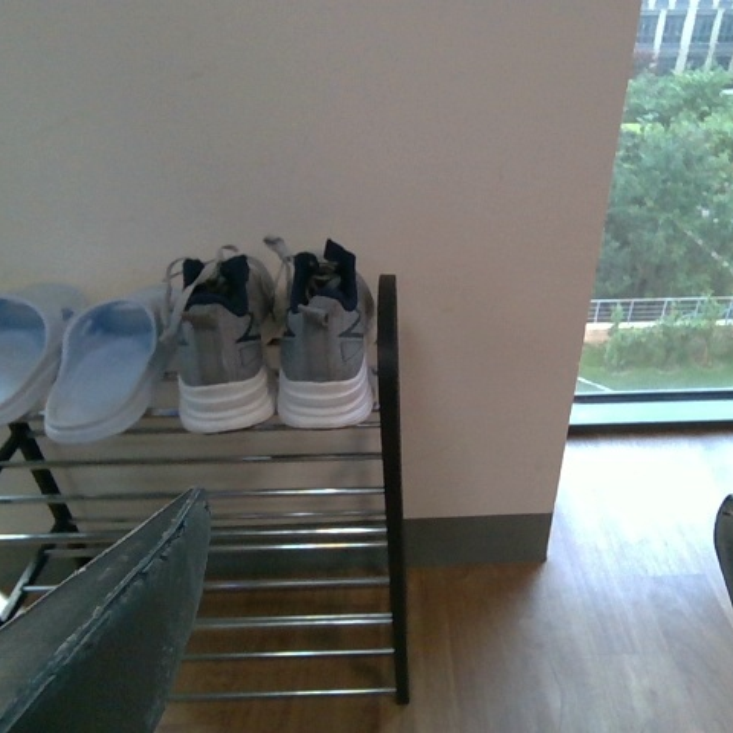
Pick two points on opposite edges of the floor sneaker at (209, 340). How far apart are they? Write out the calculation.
Actual span ≈ 7.4 cm
Edges: (177, 340), (266, 340)
Span in the image = 266 − 177 = 89 px
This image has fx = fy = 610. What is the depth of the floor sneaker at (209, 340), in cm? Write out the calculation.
Depth = focal length × actual span ÷ span in the image = 610 × 7.4 ÷ 89 = 50.7 cm
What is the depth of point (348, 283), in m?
0.508
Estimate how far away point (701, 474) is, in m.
1.255
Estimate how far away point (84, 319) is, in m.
0.518
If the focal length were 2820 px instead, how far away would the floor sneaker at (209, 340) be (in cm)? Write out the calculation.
Depth = focal length × actual span ÷ span in the image = 2820 × 7.4 ÷ 89 = 234.5 cm
